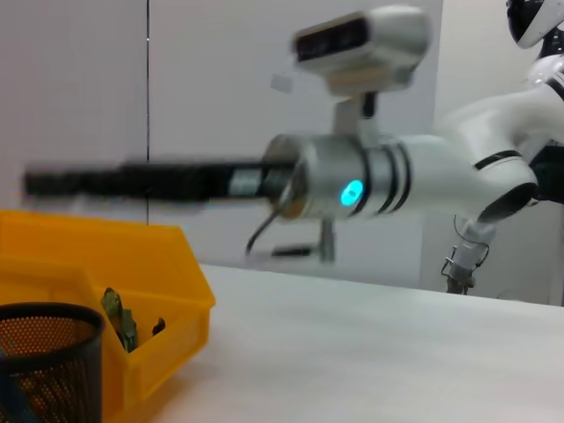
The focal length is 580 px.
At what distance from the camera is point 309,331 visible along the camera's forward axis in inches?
24.21

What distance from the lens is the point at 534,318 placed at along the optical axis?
685 mm

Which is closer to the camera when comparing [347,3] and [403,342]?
[403,342]

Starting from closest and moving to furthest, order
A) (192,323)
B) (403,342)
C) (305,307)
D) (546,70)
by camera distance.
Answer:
(192,323), (403,342), (305,307), (546,70)

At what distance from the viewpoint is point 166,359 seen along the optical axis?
423 millimetres

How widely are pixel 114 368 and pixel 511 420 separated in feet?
0.976

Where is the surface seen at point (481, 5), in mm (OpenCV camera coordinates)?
(811, -838, 2398)

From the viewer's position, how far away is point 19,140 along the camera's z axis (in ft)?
2.883

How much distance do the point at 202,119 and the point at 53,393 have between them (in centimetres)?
59.6

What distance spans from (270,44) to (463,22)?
1878mm

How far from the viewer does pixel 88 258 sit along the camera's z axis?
525 millimetres

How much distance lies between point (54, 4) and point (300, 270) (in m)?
0.512

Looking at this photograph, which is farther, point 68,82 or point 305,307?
point 68,82

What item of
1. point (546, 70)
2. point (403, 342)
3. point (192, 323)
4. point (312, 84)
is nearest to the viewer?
point (192, 323)

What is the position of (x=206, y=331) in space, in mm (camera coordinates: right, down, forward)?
(-63, 101, 491)

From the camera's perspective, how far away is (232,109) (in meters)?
0.827

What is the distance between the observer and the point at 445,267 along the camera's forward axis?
6.939 feet

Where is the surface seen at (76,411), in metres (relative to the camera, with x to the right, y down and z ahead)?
(-0.104, 0.102, 0.298)

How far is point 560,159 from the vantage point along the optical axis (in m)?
2.022

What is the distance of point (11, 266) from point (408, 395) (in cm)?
31.9

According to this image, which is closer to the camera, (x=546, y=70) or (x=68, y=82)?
(x=68, y=82)

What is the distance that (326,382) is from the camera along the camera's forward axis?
0.499 metres

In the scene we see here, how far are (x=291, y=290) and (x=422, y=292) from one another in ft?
0.566
